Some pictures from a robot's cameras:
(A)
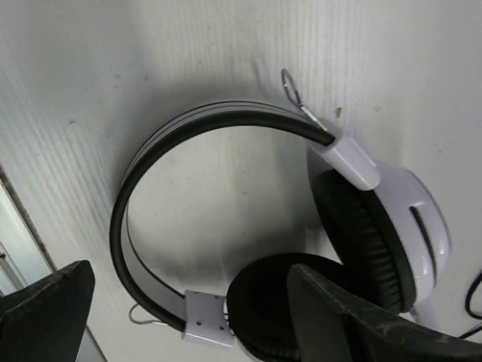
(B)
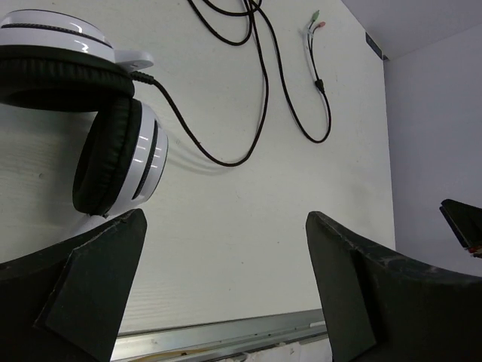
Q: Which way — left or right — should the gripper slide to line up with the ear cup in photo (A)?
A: right
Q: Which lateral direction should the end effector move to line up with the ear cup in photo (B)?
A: left
